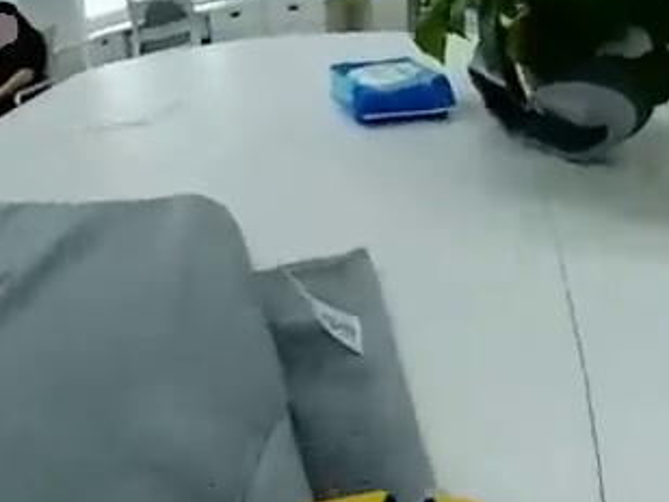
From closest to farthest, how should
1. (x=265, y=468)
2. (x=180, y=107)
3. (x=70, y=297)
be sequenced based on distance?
1. (x=265, y=468)
2. (x=70, y=297)
3. (x=180, y=107)

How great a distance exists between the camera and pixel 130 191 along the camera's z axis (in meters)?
0.39

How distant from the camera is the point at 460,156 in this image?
0.37 metres

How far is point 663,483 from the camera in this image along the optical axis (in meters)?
0.13

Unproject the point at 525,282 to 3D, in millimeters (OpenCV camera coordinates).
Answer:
(104, 17, 234)

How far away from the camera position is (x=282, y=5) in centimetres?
244.5

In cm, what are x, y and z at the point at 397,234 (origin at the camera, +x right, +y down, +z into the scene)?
(3.9, -1.0, 28.2)

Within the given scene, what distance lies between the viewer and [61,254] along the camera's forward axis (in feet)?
0.99

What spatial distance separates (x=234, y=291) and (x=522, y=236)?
0.18 meters

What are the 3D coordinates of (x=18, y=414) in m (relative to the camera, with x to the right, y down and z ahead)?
(-0.169, 0.080, 0.187)

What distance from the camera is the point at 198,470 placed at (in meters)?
0.16

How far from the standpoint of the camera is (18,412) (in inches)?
7.37

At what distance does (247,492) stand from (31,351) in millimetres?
166

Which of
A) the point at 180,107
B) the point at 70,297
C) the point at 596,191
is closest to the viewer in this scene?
the point at 70,297

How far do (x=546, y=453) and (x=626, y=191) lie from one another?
256mm

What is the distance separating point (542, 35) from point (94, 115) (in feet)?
2.18

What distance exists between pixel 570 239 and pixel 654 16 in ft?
0.61

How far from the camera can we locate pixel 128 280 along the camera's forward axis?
26.6cm

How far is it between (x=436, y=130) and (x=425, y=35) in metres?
0.14

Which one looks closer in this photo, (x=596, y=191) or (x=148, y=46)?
(x=596, y=191)

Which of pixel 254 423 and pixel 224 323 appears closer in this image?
pixel 254 423

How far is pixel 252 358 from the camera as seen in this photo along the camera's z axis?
8.15 inches

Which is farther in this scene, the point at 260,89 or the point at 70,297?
the point at 260,89
